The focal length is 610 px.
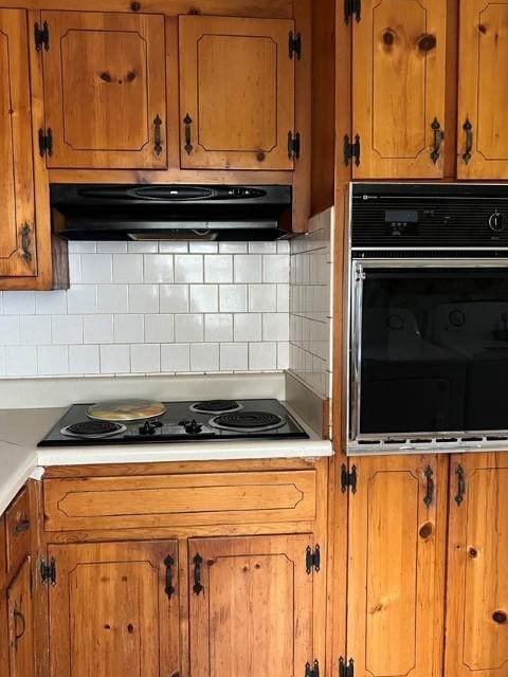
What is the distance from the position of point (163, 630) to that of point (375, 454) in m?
0.88

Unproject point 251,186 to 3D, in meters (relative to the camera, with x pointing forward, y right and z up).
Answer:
(2.16, -0.01, 0.54)

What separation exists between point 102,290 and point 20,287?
0.39 meters

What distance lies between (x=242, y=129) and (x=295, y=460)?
1159 millimetres

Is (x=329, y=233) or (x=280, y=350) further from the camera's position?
(x=280, y=350)

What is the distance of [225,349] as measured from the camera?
8.44ft

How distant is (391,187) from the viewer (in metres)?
1.88

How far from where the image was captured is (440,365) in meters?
1.94

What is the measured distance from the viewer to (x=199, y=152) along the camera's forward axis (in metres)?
2.13

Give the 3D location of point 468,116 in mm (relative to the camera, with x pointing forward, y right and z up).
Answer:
(1928, 679, 703)

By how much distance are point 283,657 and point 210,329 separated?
125cm

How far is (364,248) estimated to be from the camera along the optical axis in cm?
189

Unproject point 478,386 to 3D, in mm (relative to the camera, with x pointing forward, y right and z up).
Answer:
(1973, 725, -155)

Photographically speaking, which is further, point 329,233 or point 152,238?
point 152,238

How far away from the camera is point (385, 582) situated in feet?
6.59

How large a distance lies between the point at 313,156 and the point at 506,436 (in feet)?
3.78

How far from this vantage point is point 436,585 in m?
2.03

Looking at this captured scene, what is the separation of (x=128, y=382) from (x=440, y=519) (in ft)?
4.26

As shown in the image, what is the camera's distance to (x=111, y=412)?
2250mm

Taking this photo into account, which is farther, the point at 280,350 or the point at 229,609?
the point at 280,350

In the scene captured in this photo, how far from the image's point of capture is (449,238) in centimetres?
191
